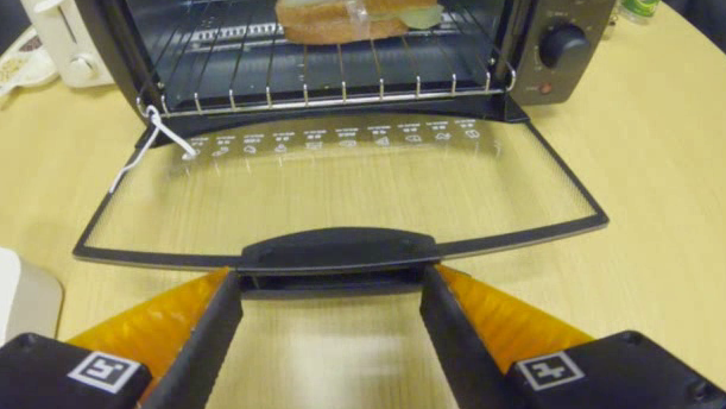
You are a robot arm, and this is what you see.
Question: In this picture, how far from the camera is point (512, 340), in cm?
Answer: 10.1 centimetres

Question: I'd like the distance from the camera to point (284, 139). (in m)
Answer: 0.272 metres

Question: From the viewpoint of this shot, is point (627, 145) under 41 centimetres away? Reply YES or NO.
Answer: YES

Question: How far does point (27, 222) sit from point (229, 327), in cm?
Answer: 22.5 centimetres

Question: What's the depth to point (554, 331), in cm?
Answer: 10.2 centimetres

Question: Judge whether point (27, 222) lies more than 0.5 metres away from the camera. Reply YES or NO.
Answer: NO

